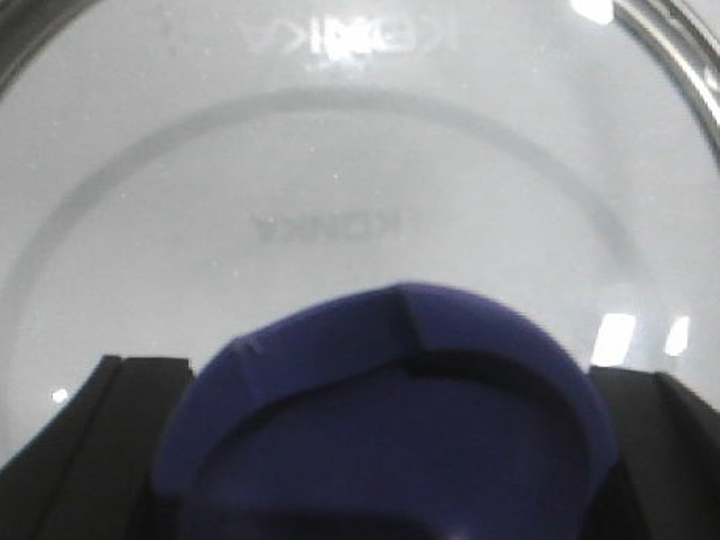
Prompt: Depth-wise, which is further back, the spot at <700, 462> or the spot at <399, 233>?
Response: the spot at <399, 233>

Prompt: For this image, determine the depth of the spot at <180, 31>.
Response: 17.6 cm

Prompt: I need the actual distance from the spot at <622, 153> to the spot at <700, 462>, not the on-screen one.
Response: 11.4 cm

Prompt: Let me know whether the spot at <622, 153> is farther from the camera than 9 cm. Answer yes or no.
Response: yes

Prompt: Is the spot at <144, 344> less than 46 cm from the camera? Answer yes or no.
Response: yes

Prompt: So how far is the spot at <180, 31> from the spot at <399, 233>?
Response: 7.0 cm

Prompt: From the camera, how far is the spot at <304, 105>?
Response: 18.1 cm

